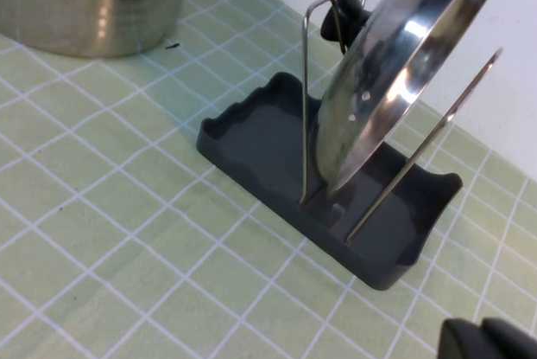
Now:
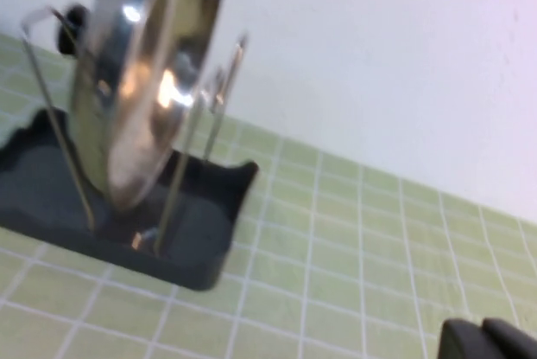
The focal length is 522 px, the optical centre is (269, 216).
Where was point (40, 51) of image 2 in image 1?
[286, 9]
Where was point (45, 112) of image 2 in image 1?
[282, 75]
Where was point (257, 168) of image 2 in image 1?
[461, 183]
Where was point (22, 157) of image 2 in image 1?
[254, 114]
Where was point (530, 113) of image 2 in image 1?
out of view
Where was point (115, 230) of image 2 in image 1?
[315, 206]
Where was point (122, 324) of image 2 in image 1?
[304, 296]
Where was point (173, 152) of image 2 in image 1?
[382, 143]
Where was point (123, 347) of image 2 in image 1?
[301, 317]
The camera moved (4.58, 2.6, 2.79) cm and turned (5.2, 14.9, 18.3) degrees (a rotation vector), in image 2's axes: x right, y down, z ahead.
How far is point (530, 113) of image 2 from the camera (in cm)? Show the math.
Match in image 1: out of view, so can't triangulate
Depth by eye ≈ 53.8 cm
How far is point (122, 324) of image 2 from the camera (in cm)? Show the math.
Match in image 1: (304, 296)
Lens distortion: small
Corrected for the turn = (304, 296) rotated by (-5.2, -14.9, -18.3) degrees = (201, 352)
Disparity in x = 201 - 122 = 79 px
Pixels from centre = 201 - 269 = -68 px
Depth = (focal length * move right - pixels from centre * move ahead) / disparity = (522 * 4.58 - (-68) * 2.79) / 79 = (2390.76 - (-189.72)) / 79 = 2580.48 / 79 = 32.7 cm
